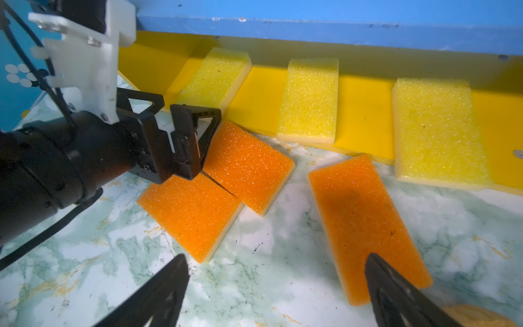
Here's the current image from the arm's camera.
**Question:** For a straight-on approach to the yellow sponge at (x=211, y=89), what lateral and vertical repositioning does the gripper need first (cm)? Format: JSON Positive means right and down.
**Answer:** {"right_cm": -8.6, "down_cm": -5.6}

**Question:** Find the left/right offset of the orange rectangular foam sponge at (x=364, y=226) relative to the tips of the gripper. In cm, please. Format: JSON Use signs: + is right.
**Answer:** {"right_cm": 8.8}

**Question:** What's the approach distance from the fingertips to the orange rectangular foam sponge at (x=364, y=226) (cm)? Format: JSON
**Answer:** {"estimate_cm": 6.7}

